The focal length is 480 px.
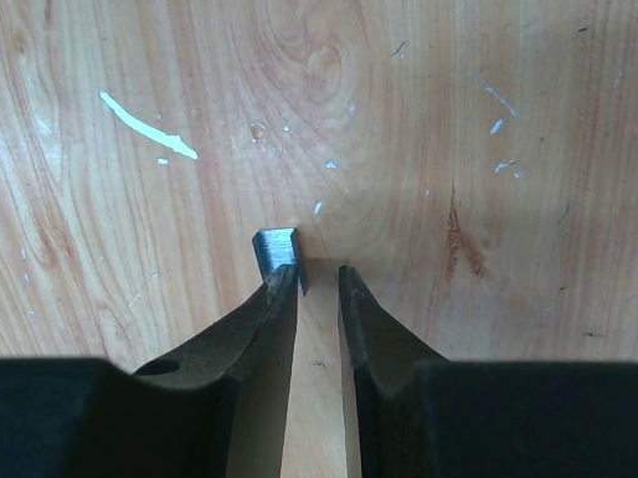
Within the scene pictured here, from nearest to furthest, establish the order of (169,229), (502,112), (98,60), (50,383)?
1. (50,383)
2. (502,112)
3. (98,60)
4. (169,229)

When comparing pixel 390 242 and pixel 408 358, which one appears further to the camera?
pixel 390 242

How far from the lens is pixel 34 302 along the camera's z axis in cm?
19.1

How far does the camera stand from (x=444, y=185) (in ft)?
0.430

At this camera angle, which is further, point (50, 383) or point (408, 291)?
point (408, 291)

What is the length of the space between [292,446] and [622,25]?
17.6 cm

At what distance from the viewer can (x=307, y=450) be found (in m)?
0.192

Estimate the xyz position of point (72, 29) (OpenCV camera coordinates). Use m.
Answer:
(-0.070, -0.060, 0.137)

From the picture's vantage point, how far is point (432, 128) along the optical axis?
0.410ft

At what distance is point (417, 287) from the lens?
0.147 meters

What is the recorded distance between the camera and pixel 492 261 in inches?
5.42

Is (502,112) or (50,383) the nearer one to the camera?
(50,383)

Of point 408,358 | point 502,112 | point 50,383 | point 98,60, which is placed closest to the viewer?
point 50,383

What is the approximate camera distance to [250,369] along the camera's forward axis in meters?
0.079

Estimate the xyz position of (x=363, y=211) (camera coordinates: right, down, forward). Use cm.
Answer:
(1.3, -0.8, 14.1)

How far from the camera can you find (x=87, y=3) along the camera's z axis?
13.2 centimetres

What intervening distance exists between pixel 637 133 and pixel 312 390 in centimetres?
13.0

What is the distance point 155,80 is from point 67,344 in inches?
4.66

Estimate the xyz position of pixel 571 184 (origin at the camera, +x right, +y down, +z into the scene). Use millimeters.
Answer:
(66, -14, 123)

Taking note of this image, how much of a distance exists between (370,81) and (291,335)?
77mm

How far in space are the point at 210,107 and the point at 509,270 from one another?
0.321 feet

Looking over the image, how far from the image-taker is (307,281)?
15.6 centimetres

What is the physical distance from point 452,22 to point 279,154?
5.8cm
